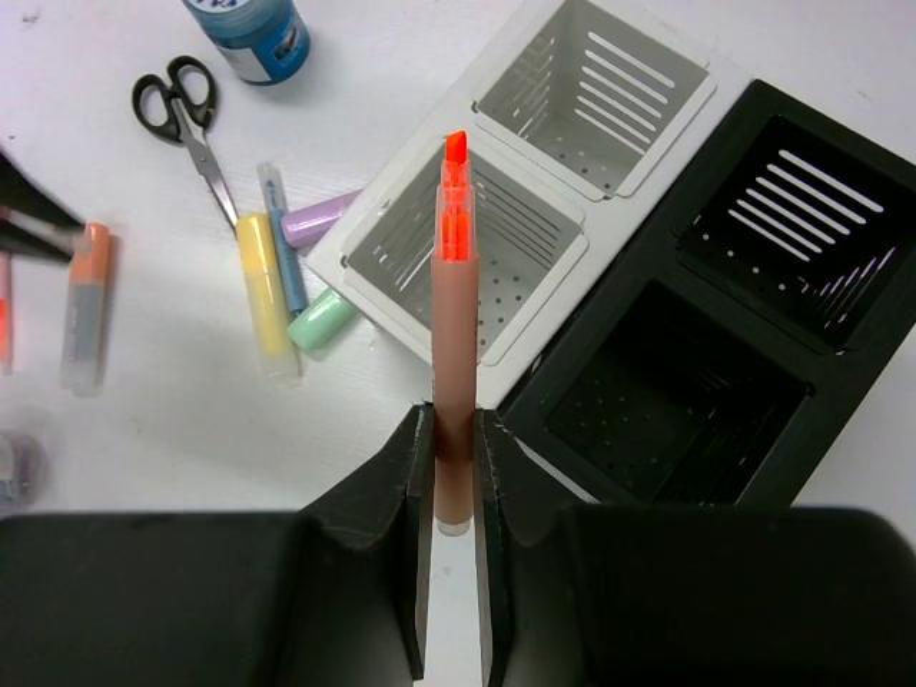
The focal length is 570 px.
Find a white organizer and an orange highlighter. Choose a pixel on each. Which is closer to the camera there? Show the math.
White organizer: pixel (587, 106), depth ≈ 32.7 cm
Orange highlighter: pixel (455, 261), depth ≈ 12.4 cm
Compare the depths: 12.4 < 32.7
Closer: orange highlighter
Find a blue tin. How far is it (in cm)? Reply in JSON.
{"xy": [262, 39], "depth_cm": 37.8}
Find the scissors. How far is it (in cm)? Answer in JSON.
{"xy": [173, 129], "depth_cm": 41.5}
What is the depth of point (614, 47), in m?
0.270
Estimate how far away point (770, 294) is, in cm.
32.9
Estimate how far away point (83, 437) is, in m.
0.382
